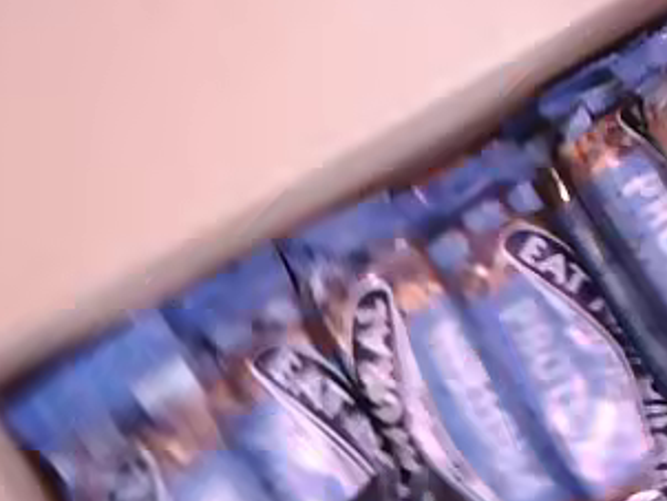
[request] The brown cardboard carton box at 206,9 vs the shiny blue-and-black snackbars at 604,329, which is nearer the lens?
A. the brown cardboard carton box
B. the shiny blue-and-black snackbars
[reply] A.
[request] The spot at pixel 215,25 vs the spot at pixel 489,314, which is nearer the lens?
A. the spot at pixel 215,25
B. the spot at pixel 489,314
[reply] A.
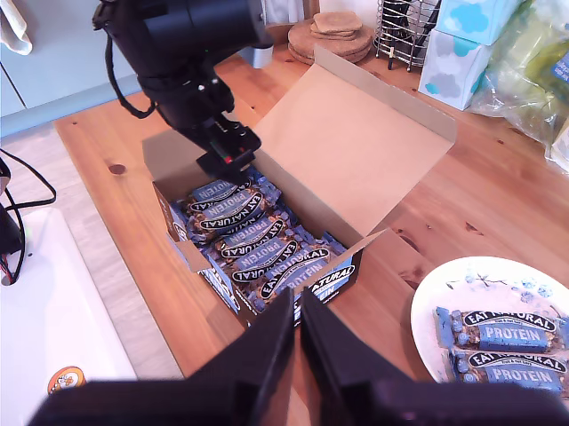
[request] The spot at pixel 140,175 vs the spot at pixel 1,167, which is nearer the lens?
A. the spot at pixel 140,175
B. the spot at pixel 1,167
[reply] B.
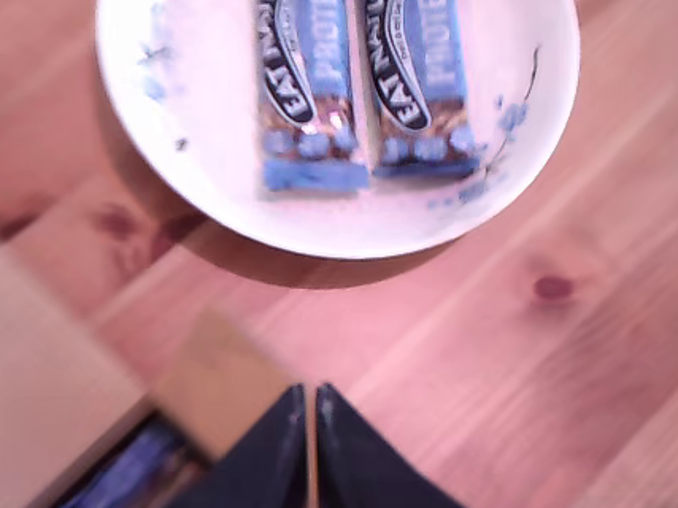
[request] The spot at pixel 670,446 vs the spot at pixel 243,491, which is nearer the lens?
A. the spot at pixel 670,446
B. the spot at pixel 243,491
[reply] B.
